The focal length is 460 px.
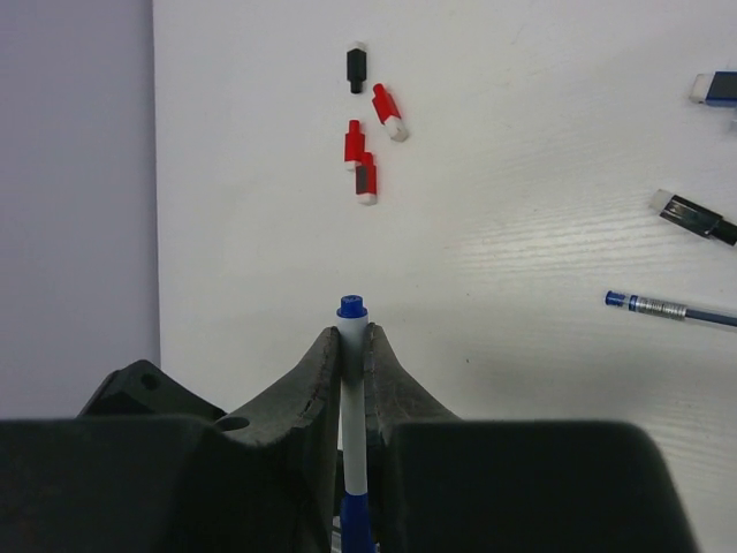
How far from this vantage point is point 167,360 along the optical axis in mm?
624

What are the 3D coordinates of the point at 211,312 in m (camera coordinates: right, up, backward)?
(-0.190, -0.040, -0.541)

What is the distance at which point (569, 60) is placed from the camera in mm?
261

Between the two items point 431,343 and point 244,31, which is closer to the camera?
point 431,343

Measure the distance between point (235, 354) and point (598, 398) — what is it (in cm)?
37.6

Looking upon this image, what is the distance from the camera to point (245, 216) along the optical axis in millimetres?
491

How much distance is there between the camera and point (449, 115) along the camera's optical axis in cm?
31.7

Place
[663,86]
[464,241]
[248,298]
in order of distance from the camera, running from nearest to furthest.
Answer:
1. [663,86]
2. [464,241]
3. [248,298]

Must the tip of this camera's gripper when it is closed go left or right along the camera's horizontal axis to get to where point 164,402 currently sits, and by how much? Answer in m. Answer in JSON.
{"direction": "left", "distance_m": 0.078}

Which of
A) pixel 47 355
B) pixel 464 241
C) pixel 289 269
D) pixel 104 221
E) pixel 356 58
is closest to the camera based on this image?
pixel 464 241

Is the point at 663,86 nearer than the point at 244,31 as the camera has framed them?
Yes

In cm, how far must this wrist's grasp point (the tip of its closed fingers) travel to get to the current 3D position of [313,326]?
27.0

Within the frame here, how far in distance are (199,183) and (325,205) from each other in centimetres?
23.9

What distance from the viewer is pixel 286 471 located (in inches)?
1.95

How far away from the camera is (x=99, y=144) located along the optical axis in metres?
0.62

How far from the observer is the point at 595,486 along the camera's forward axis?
3.2 cm

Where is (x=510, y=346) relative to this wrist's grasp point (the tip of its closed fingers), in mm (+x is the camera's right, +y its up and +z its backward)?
(93, -23, -136)

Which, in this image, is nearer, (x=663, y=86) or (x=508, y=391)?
(x=663, y=86)

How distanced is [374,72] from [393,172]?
86 millimetres

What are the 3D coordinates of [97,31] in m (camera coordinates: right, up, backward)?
(-0.381, 0.345, -0.626)

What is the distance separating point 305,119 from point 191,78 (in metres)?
0.25

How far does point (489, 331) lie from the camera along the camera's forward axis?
29.5 centimetres

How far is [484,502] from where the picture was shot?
0.102 feet

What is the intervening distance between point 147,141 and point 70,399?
375 millimetres

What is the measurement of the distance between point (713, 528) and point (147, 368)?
0.27 m

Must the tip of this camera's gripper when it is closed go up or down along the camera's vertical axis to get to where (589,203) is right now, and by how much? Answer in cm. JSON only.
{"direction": "up", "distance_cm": 6.2}

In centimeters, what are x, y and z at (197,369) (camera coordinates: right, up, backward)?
(-21.5, -11.1, -56.3)
